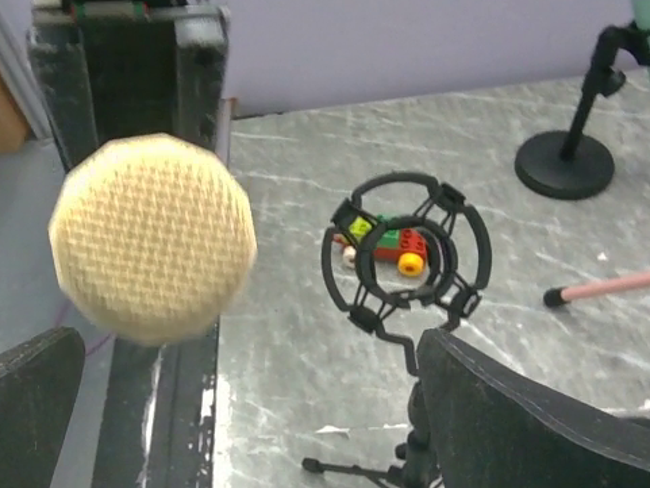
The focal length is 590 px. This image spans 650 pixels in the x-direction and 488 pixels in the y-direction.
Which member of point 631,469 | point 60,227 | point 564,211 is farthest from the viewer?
point 564,211

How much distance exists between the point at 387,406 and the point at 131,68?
43.4 cm

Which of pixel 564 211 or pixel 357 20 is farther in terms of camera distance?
pixel 357 20

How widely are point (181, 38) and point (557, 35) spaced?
2.599 feet

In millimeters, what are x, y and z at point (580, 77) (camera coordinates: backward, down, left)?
(-894, -239, -366)

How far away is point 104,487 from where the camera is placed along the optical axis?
0.539 m

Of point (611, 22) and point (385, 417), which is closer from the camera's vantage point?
point (385, 417)

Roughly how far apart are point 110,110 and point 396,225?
16.9cm

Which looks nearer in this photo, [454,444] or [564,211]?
[454,444]

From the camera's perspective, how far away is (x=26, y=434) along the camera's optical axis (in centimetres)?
11.1

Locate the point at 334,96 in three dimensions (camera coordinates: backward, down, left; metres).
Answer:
(-0.933, -0.229, -0.012)

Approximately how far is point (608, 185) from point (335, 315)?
378 millimetres

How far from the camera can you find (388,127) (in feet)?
2.817

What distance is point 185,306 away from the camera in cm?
11.6

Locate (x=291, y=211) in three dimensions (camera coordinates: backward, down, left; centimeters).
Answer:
(-76.6, -4.2, 4.6)

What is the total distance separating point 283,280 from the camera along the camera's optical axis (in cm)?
69.4

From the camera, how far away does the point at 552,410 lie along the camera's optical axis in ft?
0.306

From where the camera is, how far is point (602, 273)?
669mm

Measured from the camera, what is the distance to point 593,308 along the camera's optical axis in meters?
0.641

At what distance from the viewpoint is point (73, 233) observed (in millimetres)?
113

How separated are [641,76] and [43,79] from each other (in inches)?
34.68

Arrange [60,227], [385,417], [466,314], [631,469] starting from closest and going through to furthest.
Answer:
[631,469], [60,227], [466,314], [385,417]

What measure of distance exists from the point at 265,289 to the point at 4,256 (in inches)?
14.45
